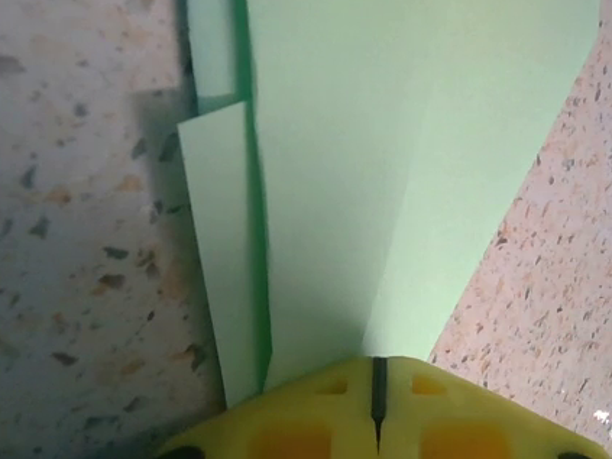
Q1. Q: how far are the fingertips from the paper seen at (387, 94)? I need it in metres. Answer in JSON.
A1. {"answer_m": 0.048}

